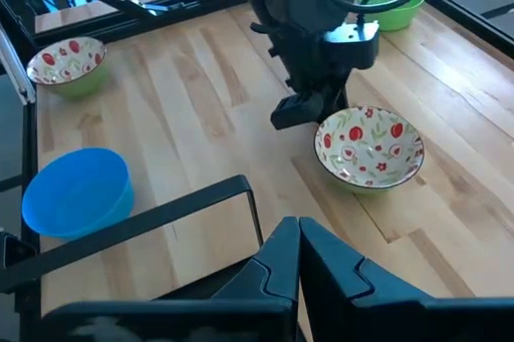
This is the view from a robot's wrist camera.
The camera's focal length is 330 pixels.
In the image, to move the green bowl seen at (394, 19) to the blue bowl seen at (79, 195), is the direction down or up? down
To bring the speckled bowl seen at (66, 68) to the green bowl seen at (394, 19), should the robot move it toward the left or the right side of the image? right
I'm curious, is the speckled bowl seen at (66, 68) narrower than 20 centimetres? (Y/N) Y
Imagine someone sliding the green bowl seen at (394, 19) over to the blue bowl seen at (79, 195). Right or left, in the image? left
